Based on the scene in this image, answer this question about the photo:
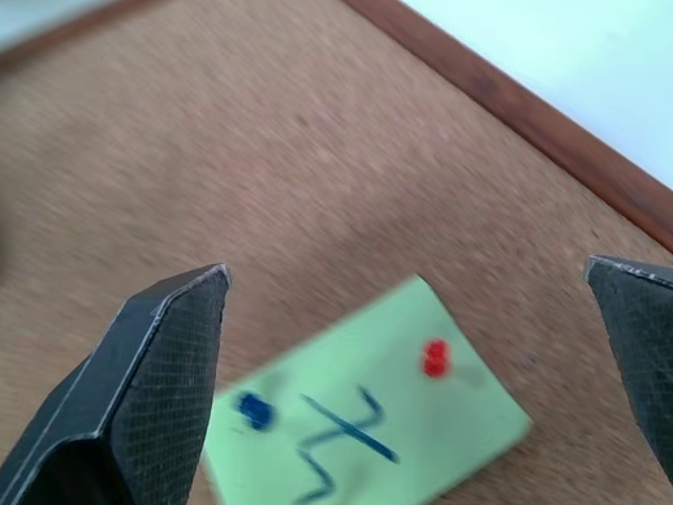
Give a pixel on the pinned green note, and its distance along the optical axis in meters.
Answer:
[363,436], 0.135 meters

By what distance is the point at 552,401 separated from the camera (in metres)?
0.136

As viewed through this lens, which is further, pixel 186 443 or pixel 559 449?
pixel 559 449

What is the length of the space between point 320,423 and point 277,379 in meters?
0.018

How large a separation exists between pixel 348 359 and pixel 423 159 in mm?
79

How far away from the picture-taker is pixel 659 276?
0.082 m

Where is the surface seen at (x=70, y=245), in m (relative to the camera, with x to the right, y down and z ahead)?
(-0.092, -0.003, 0.177)

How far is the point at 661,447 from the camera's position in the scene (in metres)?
0.080

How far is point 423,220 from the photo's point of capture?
0.555ft

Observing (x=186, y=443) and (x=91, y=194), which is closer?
(x=186, y=443)

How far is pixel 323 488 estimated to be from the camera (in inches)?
5.08

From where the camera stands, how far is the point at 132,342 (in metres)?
0.069

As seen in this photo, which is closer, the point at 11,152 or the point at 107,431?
the point at 107,431

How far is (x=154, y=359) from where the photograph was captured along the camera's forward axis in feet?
0.229

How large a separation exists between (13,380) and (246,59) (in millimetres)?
151

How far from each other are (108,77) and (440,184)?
15.2 cm

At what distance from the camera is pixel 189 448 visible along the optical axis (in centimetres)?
7.9

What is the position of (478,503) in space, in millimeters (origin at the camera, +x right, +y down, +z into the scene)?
(35, 62, 125)
